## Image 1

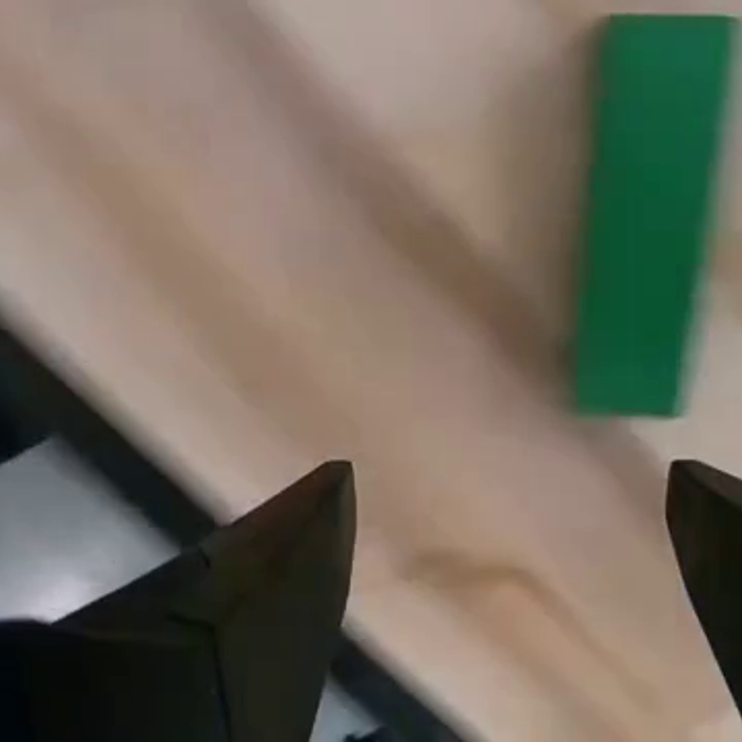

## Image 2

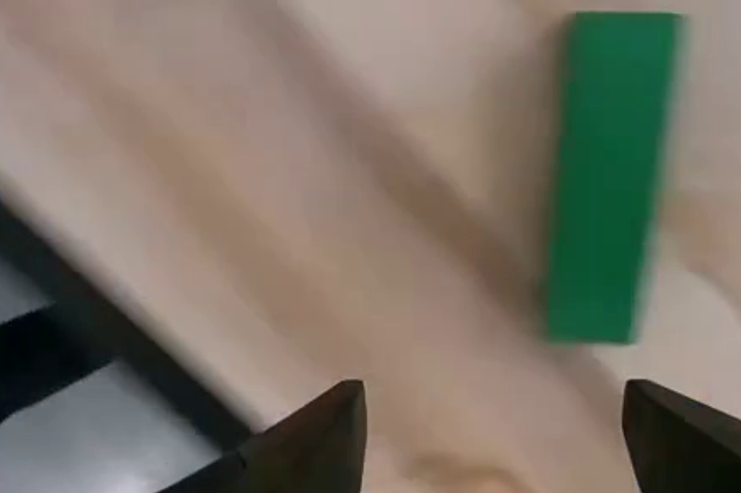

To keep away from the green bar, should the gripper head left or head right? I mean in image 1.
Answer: left
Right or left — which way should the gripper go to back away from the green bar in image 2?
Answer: left
